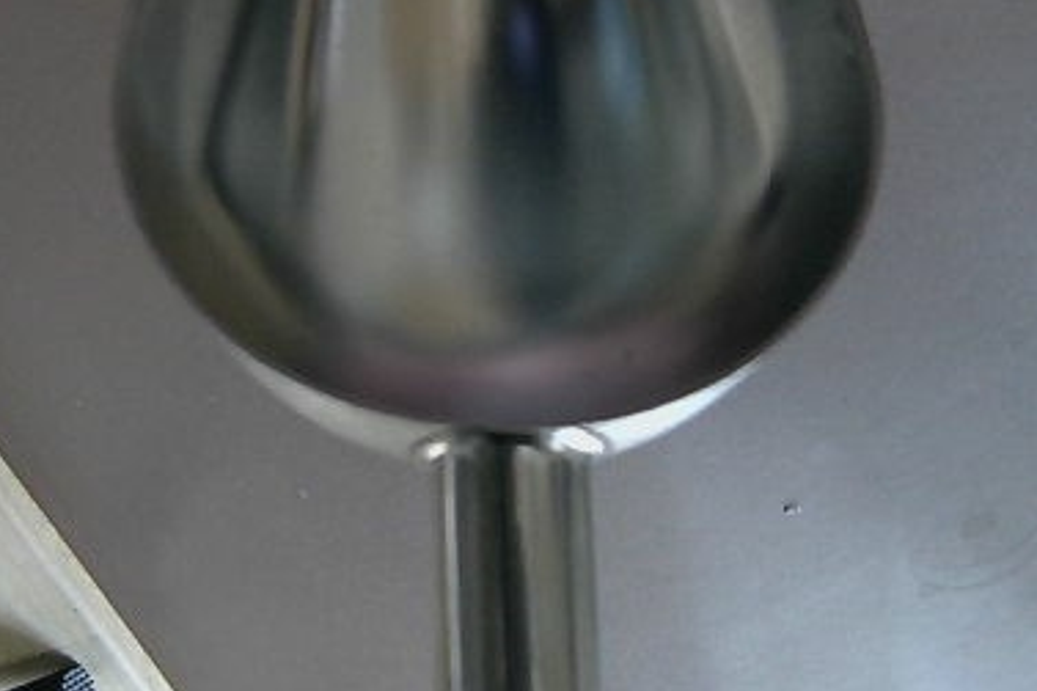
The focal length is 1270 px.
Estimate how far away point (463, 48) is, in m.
0.111
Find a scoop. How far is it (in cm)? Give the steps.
Location: (496, 105)
Edge pixels: (196, 300), (807, 300)
Apparent size = 807 - 196 = 611 px
Physical size ≈ 5.7 cm
Distance from the camera = focal length × physical size / apparent size = 1270 × 5.7 / 611 = 11.8 cm
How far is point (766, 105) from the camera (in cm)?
11.7
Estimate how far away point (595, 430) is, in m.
0.111
